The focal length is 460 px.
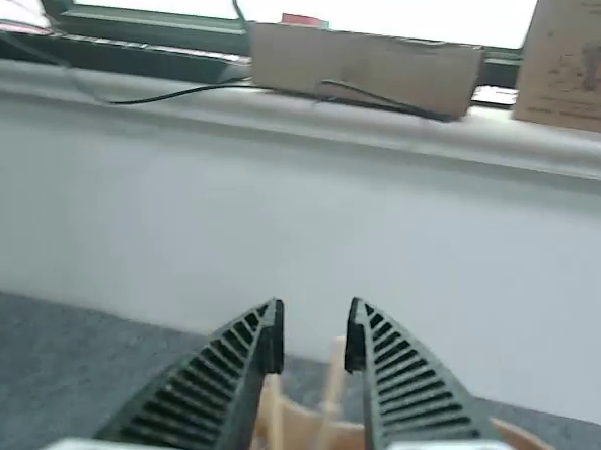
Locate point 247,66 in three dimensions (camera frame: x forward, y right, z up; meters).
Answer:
(0.389, -0.044, 0.134)

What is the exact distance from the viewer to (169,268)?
500mm

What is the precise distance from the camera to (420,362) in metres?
0.10

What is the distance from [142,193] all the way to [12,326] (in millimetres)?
206

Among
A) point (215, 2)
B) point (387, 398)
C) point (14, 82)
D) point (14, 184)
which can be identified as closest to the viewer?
point (387, 398)

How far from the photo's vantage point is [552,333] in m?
0.41

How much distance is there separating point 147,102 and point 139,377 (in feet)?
0.84

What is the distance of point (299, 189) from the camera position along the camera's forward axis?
0.43 m

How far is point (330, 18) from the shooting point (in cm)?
71.5

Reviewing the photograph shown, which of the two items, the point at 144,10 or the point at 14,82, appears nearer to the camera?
the point at 14,82

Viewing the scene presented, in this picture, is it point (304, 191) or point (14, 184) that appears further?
point (14, 184)

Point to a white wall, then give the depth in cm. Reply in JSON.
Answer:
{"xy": [286, 213], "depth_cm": 44.2}

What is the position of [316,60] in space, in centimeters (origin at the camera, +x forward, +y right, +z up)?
(35.5, 1.3, 12.8)

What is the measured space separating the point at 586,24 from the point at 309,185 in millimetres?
259

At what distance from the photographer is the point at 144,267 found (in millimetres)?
508

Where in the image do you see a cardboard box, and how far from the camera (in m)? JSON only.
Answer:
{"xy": [361, 66], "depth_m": 0.345}

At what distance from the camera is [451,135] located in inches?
13.44

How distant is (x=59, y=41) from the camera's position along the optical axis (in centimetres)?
40.3

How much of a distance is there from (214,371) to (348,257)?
348 millimetres
